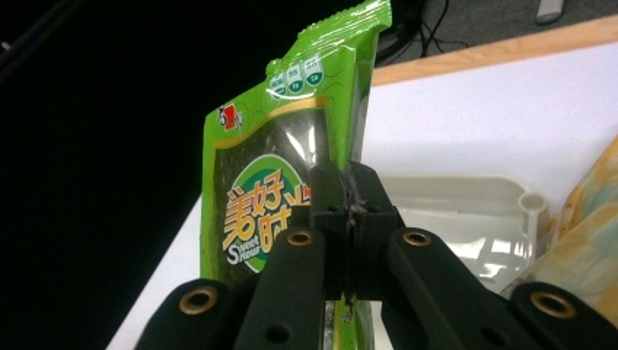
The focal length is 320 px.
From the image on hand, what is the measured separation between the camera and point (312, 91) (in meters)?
0.12

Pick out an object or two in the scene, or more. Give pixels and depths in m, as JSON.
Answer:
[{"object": "green snack packet", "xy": [287, 181], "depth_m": 0.126}]

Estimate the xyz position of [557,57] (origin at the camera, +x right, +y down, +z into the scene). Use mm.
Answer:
(240, -113, 301)

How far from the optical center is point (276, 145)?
13.5 cm

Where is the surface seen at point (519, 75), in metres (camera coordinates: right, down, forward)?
(0.213, -0.101, 0.315)

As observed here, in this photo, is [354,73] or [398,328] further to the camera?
[354,73]

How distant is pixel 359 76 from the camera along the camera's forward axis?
0.11 m

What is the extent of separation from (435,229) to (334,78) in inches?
8.41

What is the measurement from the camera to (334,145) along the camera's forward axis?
0.360 ft

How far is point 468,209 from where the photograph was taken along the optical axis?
26.9 centimetres

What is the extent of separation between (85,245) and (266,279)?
2.719 ft

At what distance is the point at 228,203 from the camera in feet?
0.53

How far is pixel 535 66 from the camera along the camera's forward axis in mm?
310

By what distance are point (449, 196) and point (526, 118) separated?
10.4 cm

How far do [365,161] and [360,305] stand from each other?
300 millimetres

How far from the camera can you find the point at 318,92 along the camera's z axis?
11.7 cm

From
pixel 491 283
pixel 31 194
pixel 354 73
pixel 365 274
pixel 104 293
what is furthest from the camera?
pixel 104 293

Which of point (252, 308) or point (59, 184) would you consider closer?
point (252, 308)
